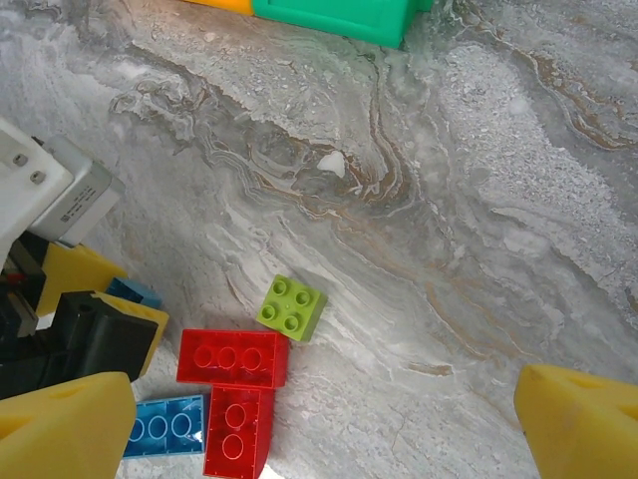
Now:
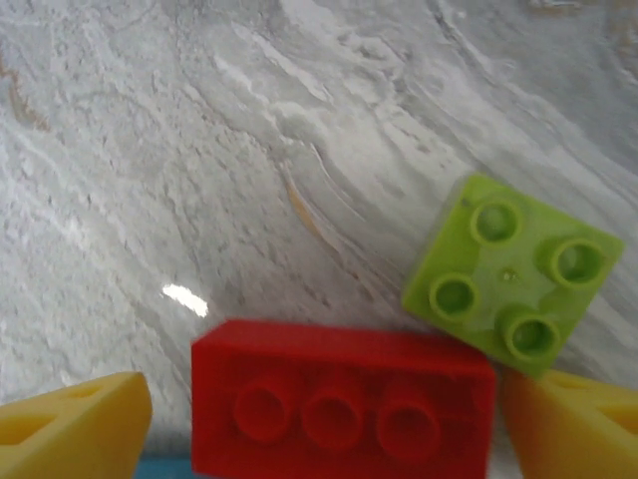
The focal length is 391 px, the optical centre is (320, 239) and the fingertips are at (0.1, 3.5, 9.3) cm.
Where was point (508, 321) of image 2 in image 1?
[284, 319]
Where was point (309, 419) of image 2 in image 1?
[219, 358]
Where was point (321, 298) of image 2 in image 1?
[236, 323]
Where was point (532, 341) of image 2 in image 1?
[291, 325]
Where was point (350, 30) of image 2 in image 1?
[252, 226]
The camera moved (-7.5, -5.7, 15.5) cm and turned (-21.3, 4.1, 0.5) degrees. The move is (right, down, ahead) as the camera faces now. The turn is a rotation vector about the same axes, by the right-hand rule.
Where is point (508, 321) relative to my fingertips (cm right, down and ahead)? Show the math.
Same point in image 1: (284, 319)
Lens distortion: small
Corrected for the turn = (284, 319) rotated by (21.3, -4.1, -0.5) degrees = (256, 172)
Disparity in x = 256 - 508 = -252 px
Pixels from centre = 256 - 320 = -64 px
Depth = (focal length * move right - pixels from centre * move ahead) / disparity = (391 * (-7.5) - (-64) * 15.5) / (-252) = (-2932.5 - (-992)) / (-252) = -1940.5 / (-252) = 7.7 cm
Right of the camera = (x - centre x) * depth / focal length = (508 - 320) * 7.7 / 391 = 3.7 cm
Down from the camera = (y - centre y) * depth / focal length = (321 - 239) * 7.7 / 391 = 1.6 cm
From the fingertips = (right, down, depth) - fingertips = (3.7, 1.6, 7.7) - (0.1, 3.5, 9.3) = (3.6, -1.9, -1.6) cm
Between the fingers? no
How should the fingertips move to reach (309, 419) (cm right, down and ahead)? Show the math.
Same point in image 1: (219, 358)
Lens distortion: small
Corrected for the turn = (219, 358) rotated by (21.3, -4.1, -0.5) degrees = (194, 211)
Disparity in y = 211 - 419 = -208 px
Pixels from centre = 211 - 239 = -28 px
Depth = (focal length * move down - pixels from centre * move ahead) / disparity = (391 * (-5.7) - (-28) * 15.5) / (-208) = (-2228.7 - (-434)) / (-208) = -1794.7 / (-208) = 8.6 cm
Right of the camera = (x - centre x) * depth / focal length = (309 - 320) * 8.6 / 391 = -0.2 cm
Down from the camera = (y - centre y) * depth / focal length = (419 - 239) * 8.6 / 391 = 4.0 cm
From the fingertips = (right, down, depth) - fingertips = (-0.2, 4.0, 8.6) - (0.1, 3.5, 9.3) = (-0.3, 0.5, -0.7) cm
Between the fingers? yes
